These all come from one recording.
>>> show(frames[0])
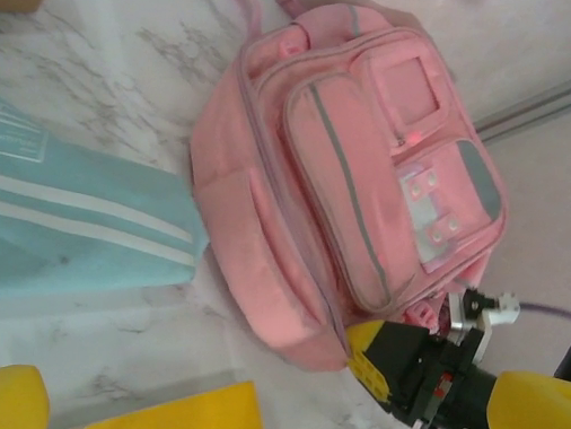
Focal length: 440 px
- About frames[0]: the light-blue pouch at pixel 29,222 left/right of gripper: Left
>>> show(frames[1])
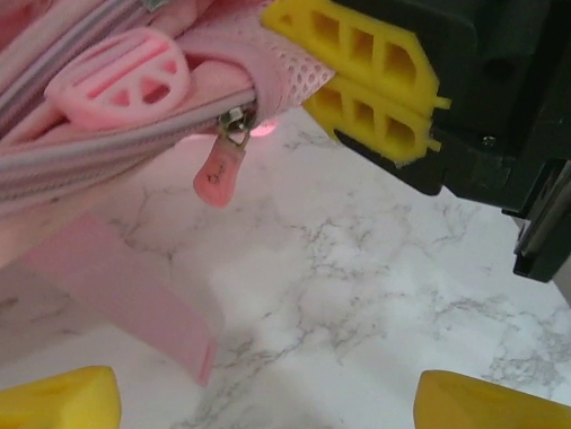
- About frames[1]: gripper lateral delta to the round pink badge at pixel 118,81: Left 3.5 cm
